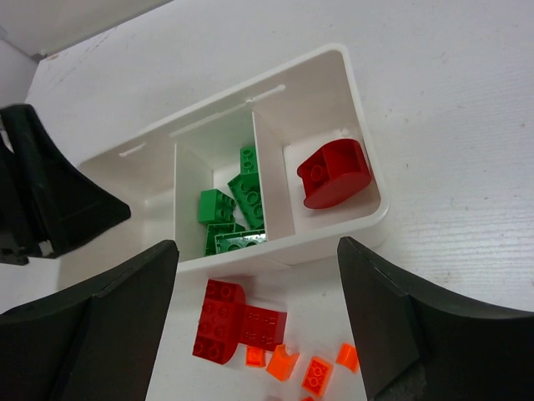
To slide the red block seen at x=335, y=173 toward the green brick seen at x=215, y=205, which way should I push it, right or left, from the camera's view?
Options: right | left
left
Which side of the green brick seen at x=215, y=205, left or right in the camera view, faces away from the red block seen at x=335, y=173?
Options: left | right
left
